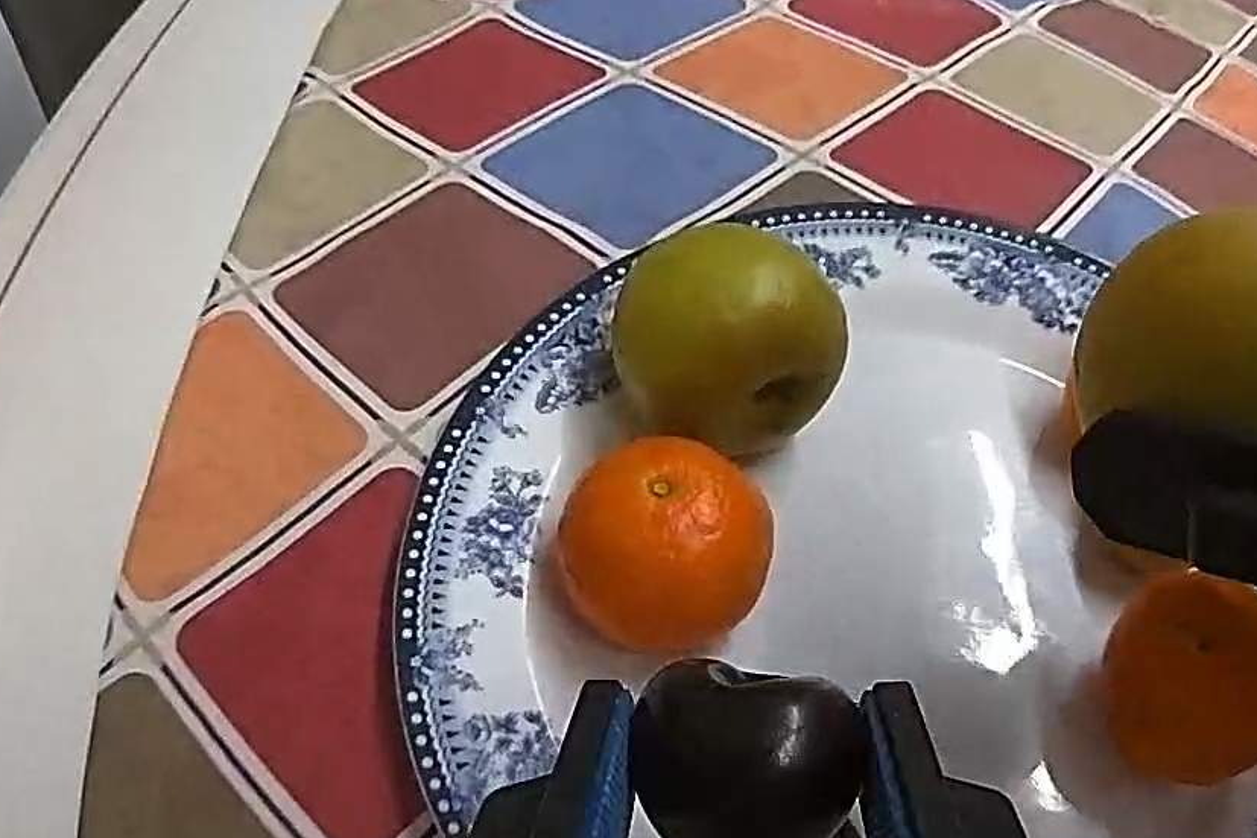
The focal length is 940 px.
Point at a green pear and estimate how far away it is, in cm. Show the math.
Position in the image: (730, 338)
Edges: (614, 304), (843, 372)
Size in pixels = √((843 − 614)² + (372 − 304)²) = 239 px
True size ≈ 4.8 cm
Distance from the camera = focal length × true size ÷ size in pixels = 940 × 4.8 ÷ 239 = 18.9 cm
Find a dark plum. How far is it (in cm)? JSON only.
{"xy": [750, 767], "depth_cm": 10.3}
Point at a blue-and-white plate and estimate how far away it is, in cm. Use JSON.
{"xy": [484, 505], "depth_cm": 18.3}
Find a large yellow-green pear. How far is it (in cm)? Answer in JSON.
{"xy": [1228, 338], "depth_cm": 11.0}
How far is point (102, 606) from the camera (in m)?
0.17
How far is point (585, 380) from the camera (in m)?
0.20
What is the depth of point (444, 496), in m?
0.18
